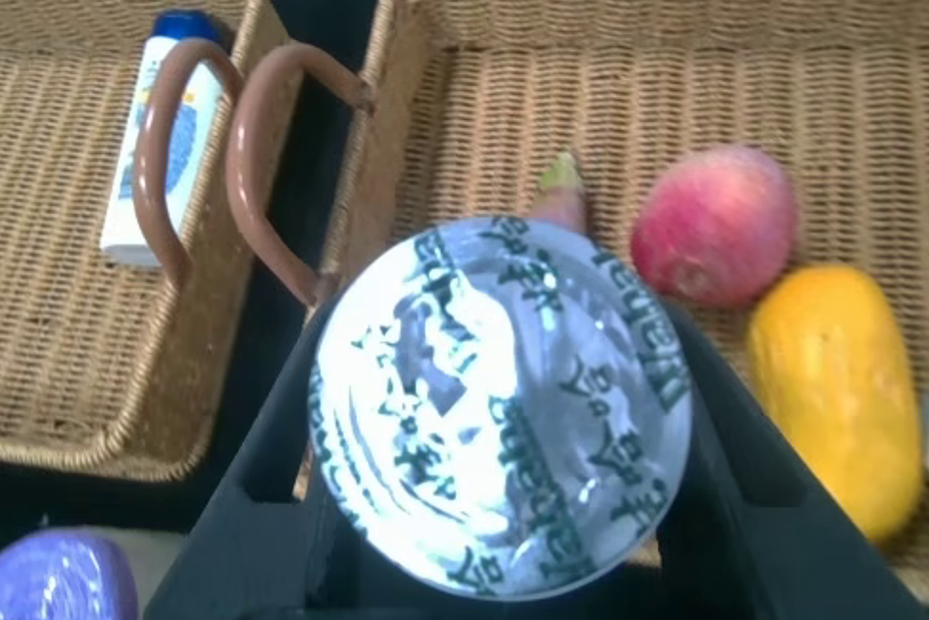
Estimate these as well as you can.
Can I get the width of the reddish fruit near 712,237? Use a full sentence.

In reality, the reddish fruit near 712,237 is 63 millimeters wide.

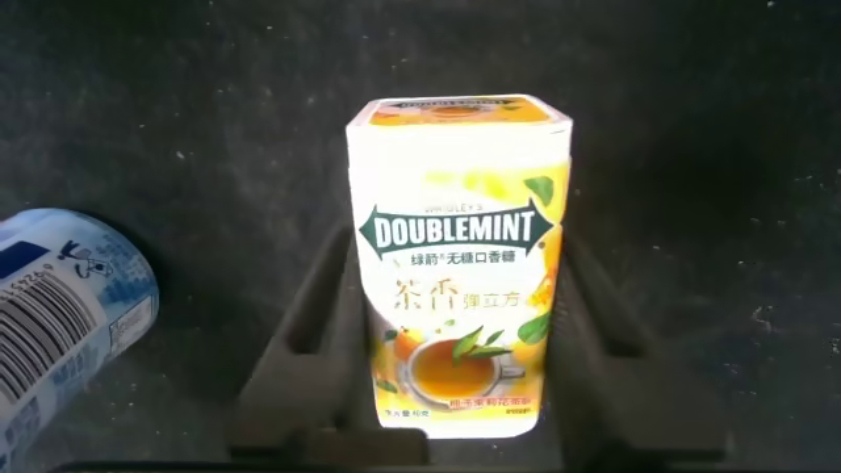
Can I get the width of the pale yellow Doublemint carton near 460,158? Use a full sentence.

In reality, the pale yellow Doublemint carton near 460,158 is 46 millimeters wide.

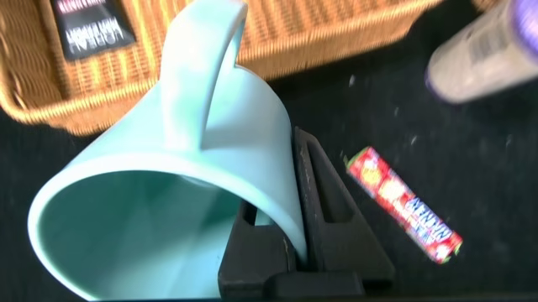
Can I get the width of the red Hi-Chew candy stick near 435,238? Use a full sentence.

In reality, the red Hi-Chew candy stick near 435,238 is 29 millimeters wide.

